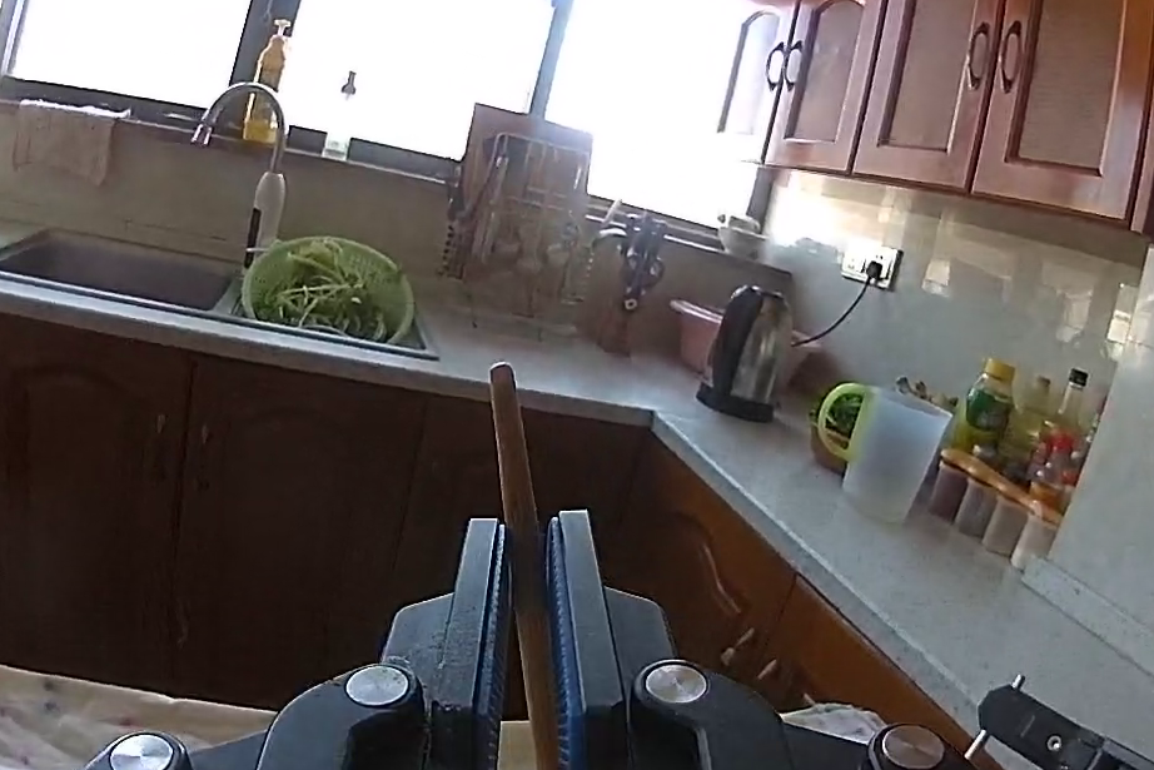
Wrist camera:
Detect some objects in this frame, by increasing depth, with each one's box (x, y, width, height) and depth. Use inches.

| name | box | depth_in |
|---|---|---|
| spice jar | [1011, 505, 49, 66] | 32.0 |
| spice jar | [983, 497, 43, 59] | 34.4 |
| clear plastic pitcher | [842, 387, 109, 136] | 36.5 |
| spice jar | [954, 478, 41, 59] | 36.6 |
| spice jar | [929, 461, 40, 59] | 38.8 |
| electric kettle | [697, 284, 97, 137] | 50.9 |
| green colander | [242, 237, 174, 107] | 52.2 |
| pink towel | [13, 100, 116, 85] | 53.8 |
| yellow soap bottle | [242, 19, 48, 127] | 57.9 |

